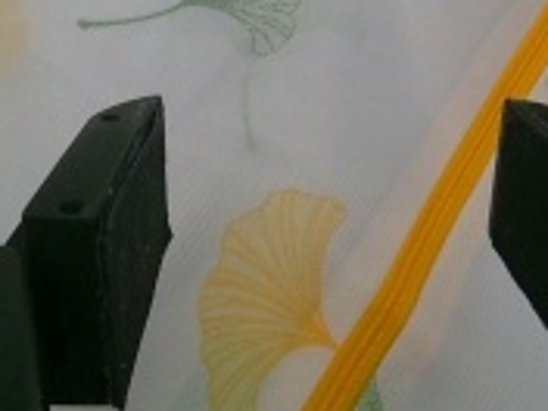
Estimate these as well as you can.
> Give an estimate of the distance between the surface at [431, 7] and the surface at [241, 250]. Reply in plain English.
Going straight from the surface at [431, 7] to the surface at [241, 250] covers 9.8 centimeters.
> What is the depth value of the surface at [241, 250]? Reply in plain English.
The surface at [241, 250] sits 16.7 centimeters from the camera.
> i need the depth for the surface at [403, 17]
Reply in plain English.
The surface at [403, 17] sits 20.0 centimeters from the camera.
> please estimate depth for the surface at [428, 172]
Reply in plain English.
In camera coordinates, the surface at [428, 172] has a depth of 18.7 centimeters.
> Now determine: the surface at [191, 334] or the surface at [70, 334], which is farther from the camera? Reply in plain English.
Depth comparison of the surface at [191, 334] and the surface at [70, 334]: the farther is the surface at [191, 334].
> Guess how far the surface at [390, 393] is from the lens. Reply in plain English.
The surface at [390, 393] lies at roughly 16.7 centimeters from the camera.
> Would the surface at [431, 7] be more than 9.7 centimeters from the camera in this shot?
yes
